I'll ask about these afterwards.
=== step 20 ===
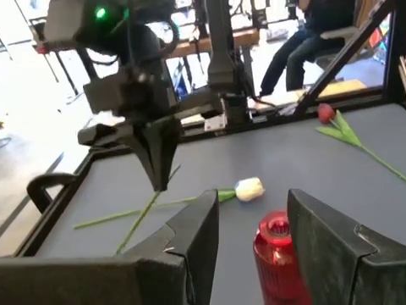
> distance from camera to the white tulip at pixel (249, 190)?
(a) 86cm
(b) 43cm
(b) 43cm
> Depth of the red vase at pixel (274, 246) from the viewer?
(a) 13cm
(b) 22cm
(b) 22cm
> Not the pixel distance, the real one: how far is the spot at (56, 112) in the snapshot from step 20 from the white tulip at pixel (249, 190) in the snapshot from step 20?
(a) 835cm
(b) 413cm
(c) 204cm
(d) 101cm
(b) 413cm
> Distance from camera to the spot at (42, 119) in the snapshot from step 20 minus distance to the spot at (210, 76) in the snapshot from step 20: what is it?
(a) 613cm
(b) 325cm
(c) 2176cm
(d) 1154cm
(b) 325cm
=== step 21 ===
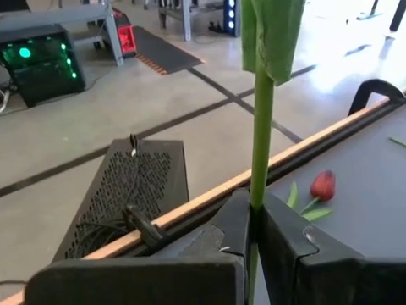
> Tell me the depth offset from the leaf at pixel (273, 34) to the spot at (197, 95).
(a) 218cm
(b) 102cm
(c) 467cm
(a) 218cm
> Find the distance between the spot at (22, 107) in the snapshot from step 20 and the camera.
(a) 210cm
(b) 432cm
(b) 432cm
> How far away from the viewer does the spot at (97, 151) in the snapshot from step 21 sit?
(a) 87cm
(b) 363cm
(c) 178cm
(c) 178cm
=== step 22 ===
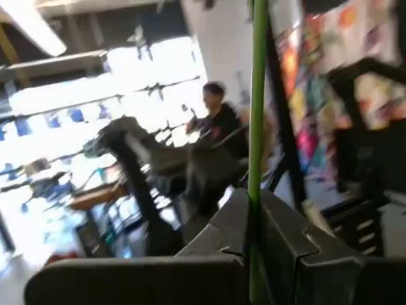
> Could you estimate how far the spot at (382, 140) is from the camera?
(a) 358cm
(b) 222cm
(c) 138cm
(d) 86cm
(b) 222cm
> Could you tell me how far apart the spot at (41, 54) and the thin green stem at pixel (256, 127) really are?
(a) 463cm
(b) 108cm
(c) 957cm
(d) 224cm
(a) 463cm
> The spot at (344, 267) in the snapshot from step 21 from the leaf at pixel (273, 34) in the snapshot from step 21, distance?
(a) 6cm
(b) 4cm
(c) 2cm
(a) 6cm
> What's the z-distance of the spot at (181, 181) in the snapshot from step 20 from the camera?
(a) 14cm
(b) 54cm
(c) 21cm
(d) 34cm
(b) 54cm
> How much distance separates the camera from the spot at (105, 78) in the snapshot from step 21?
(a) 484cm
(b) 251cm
(b) 251cm
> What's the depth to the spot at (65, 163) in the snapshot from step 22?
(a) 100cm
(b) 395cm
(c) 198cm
(b) 395cm
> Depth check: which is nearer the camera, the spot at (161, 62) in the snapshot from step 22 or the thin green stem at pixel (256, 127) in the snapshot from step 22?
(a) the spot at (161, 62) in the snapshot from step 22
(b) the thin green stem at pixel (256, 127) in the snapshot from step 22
(b) the thin green stem at pixel (256, 127) in the snapshot from step 22
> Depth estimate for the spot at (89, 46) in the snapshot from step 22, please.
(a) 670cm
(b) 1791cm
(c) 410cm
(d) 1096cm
(c) 410cm
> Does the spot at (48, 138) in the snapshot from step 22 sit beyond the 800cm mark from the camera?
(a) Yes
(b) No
(b) No
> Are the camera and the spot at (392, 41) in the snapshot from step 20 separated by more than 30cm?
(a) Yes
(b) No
(a) Yes
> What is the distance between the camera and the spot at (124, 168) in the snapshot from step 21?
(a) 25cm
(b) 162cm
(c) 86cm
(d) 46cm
(c) 86cm
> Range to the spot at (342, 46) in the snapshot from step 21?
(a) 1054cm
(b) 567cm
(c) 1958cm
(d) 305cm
(d) 305cm
